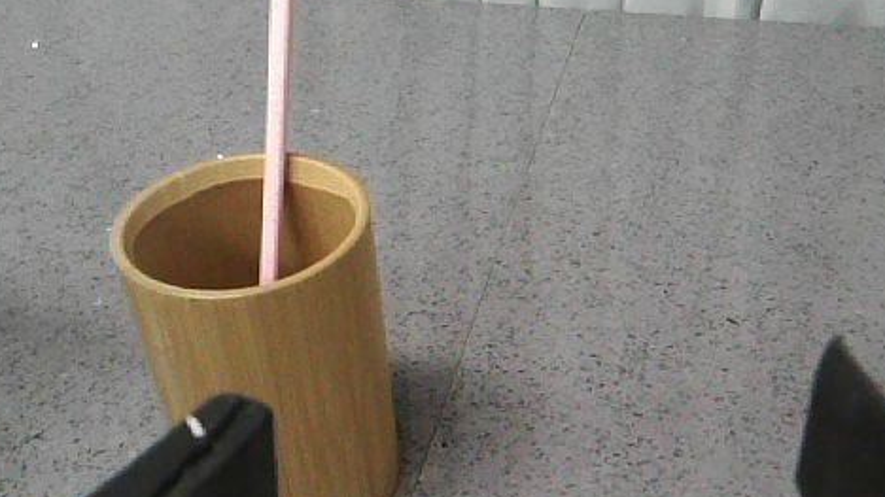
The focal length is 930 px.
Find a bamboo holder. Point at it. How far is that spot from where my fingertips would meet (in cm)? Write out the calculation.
Where the fingertips would meet: at (537, 454), depth ≈ 11.7 cm
Bamboo holder: at (295, 342), depth ≈ 29.0 cm
Forward = object depth - fingertip depth = 29.0 - 11.7 = 17.3 cm
Right of the fingertips ≈ -7.1 cm
Down from the fingertips ≈ 1.3 cm
Total distance = sqrt(forward^2 + right^2 + down^2) = sqrt(17.3^2 + (-7.1)^2 + 1.3^2) = 18.7 cm
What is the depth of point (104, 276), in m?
0.49
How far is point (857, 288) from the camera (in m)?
0.47
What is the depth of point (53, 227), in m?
0.52
